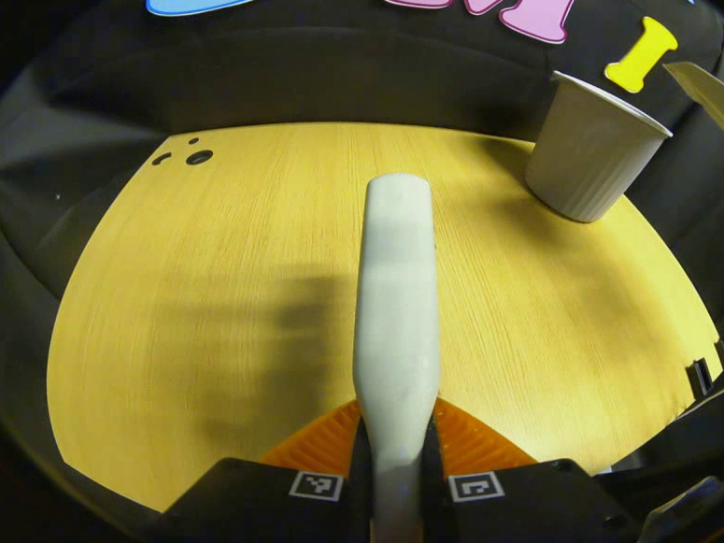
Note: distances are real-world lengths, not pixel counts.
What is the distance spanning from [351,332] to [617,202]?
693 millimetres

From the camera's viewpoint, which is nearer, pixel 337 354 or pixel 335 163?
pixel 337 354

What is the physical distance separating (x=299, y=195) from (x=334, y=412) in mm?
358

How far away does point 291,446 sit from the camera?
9.6cm

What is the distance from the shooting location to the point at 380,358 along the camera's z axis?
4.43 inches

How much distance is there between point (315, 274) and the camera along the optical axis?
0.331 m

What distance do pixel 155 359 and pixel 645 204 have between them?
105.1 cm

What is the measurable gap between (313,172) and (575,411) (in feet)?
1.710

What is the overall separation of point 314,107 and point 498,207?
0.420 m

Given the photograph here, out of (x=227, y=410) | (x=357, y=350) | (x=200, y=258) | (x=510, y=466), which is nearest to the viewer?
(x=510, y=466)

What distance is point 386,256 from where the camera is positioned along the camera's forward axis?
0.431 feet

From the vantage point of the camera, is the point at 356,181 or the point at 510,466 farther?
the point at 356,181

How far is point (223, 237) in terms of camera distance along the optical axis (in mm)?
357

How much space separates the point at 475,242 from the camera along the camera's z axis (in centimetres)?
37.6

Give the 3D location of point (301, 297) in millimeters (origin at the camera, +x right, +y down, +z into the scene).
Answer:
(-65, 31, 311)

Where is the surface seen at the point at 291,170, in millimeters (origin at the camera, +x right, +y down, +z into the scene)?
(-117, -184, 451)

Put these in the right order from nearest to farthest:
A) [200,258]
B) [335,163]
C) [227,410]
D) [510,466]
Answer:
[510,466], [227,410], [200,258], [335,163]

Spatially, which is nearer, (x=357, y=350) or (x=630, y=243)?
(x=357, y=350)

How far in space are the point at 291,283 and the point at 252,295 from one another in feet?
0.148

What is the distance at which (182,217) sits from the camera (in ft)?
1.237

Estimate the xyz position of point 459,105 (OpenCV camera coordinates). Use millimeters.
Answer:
(193, -393, 507)

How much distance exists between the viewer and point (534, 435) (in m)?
0.218

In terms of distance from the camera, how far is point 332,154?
1.597 feet
